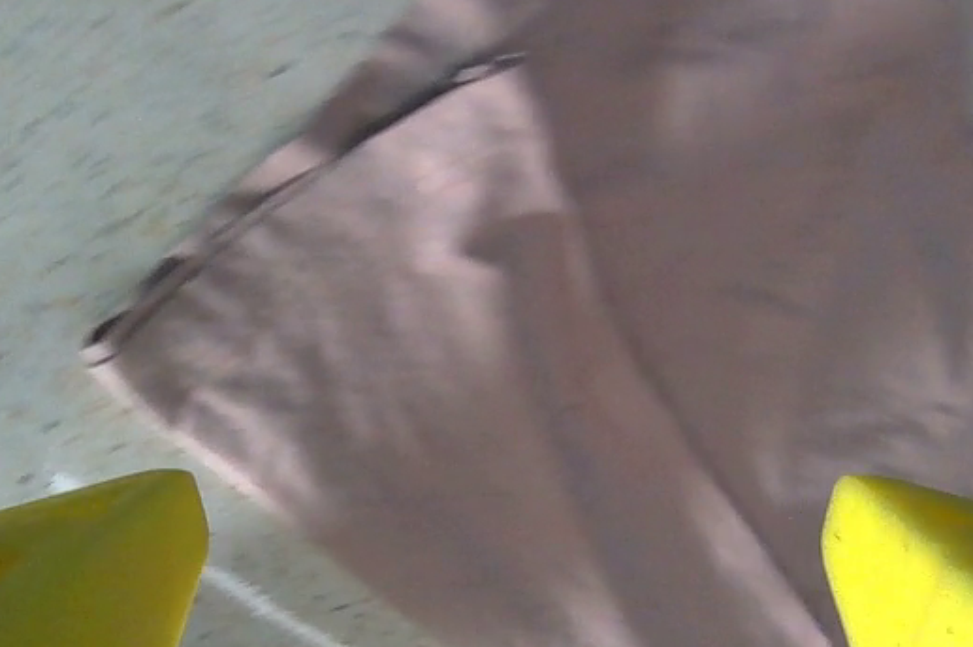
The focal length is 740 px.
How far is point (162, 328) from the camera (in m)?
0.22
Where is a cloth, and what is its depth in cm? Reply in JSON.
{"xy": [554, 328], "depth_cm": 27.6}
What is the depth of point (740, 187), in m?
0.30
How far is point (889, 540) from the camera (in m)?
0.08
